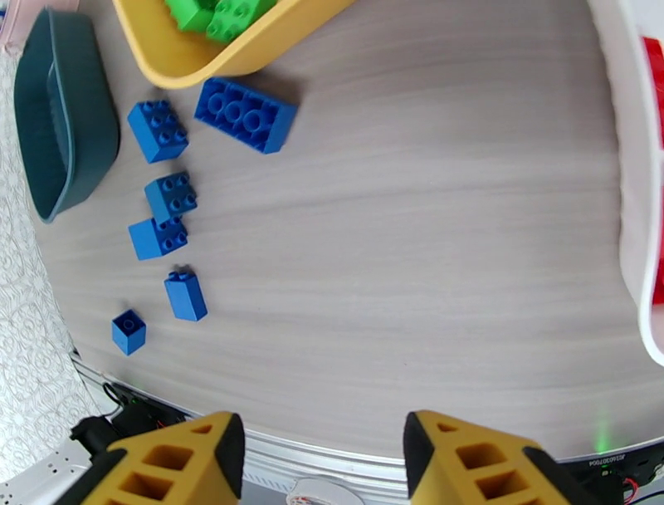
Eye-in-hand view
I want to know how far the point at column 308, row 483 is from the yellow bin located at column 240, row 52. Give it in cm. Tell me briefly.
Looks like 39.7 cm.
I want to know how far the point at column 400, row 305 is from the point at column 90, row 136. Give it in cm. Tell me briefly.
Looks like 28.6 cm.
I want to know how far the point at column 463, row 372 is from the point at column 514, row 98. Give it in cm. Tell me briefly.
Looks like 17.7 cm.
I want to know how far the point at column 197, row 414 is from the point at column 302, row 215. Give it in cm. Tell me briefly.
Looks like 31.3 cm.
